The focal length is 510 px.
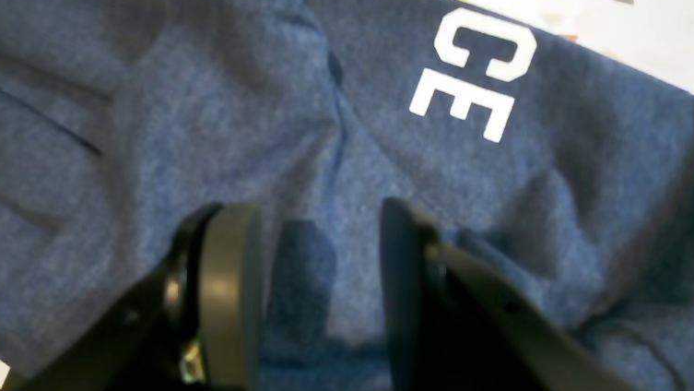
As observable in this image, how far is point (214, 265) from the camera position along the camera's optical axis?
8.8cm

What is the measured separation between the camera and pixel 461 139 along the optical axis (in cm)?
18.7

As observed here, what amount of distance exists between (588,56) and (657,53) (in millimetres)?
34

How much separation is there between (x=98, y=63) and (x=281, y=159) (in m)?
0.089

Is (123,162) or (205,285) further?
(123,162)

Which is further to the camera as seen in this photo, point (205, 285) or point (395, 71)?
point (395, 71)

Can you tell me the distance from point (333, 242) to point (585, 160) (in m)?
0.098

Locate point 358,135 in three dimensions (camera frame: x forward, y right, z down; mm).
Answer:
(171, 3, -19)

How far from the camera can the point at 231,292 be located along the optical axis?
0.086 metres

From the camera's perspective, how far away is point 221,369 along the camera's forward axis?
87 mm

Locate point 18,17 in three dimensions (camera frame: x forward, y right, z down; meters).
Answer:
(0.196, -0.128, -0.069)

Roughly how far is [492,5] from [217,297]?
0.175 meters

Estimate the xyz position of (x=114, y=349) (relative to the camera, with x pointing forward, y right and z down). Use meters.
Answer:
(0.069, -0.034, 0.022)

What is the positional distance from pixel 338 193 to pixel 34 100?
0.413 ft

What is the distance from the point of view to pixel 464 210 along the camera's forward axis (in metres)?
0.168

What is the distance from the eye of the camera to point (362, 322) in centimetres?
15.1

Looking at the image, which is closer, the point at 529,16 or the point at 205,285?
the point at 205,285

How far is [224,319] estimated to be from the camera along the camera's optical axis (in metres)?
0.086

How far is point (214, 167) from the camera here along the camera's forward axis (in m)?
0.161

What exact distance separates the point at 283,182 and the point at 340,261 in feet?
0.102

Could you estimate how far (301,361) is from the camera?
5.84 inches
